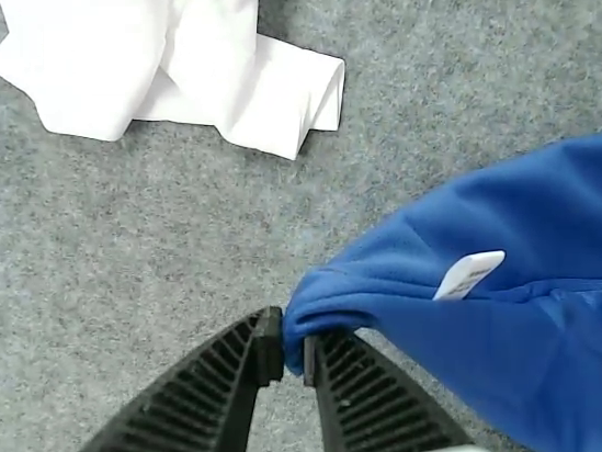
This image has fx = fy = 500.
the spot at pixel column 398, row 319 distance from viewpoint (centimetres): 14
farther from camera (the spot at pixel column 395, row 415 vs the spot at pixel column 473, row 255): spot at pixel column 473, row 255
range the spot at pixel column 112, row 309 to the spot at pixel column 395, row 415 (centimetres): 18
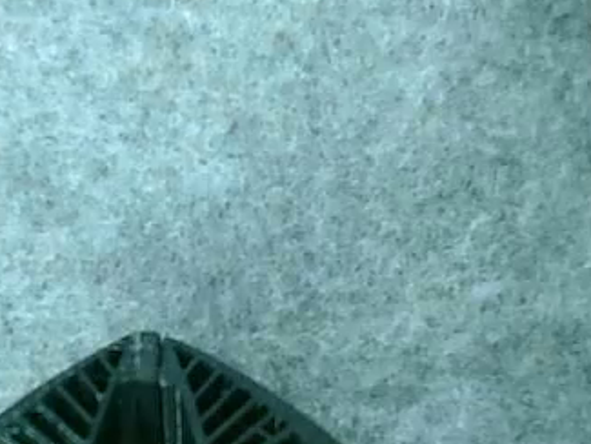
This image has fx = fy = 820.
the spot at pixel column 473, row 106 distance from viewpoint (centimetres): 14
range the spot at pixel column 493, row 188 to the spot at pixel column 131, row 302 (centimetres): 6
